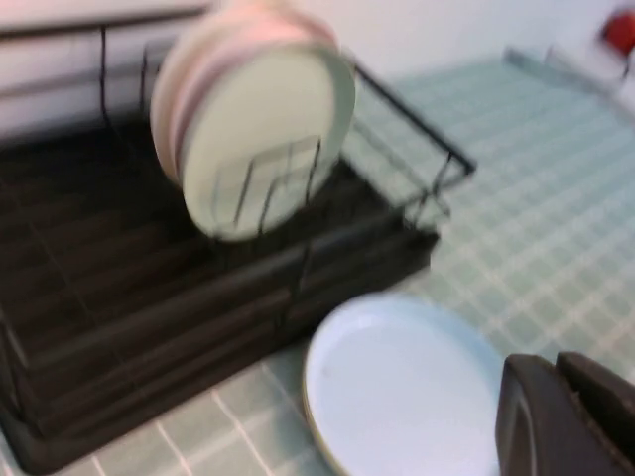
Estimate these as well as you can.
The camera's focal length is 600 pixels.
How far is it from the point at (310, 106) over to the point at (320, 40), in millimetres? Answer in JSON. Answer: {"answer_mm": 68}
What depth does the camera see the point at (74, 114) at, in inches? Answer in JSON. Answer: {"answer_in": 24.8}
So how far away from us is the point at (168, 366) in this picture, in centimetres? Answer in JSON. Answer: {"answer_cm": 46.4}
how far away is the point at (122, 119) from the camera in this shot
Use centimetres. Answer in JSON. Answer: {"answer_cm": 66.4}
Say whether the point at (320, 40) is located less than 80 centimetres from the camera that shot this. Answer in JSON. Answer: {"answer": true}
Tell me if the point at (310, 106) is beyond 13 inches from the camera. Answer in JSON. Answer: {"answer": true}
